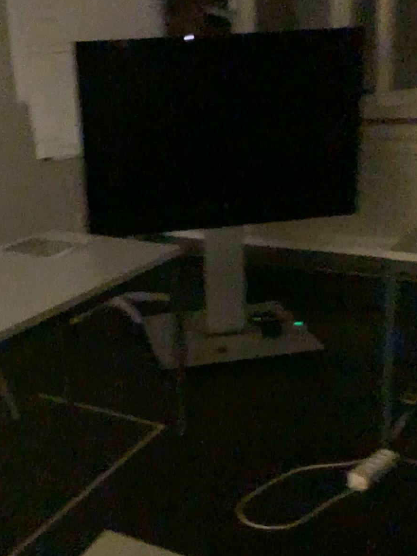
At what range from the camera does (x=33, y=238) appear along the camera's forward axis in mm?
2755

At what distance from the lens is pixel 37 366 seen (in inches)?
134

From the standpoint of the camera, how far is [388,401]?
9.95 feet

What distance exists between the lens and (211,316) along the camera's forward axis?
3875mm

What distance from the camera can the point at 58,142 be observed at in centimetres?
360

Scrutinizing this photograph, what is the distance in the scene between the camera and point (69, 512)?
2393mm

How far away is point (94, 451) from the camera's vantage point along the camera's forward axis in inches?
107

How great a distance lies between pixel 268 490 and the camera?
2.46 meters

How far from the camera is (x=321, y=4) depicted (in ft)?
13.4
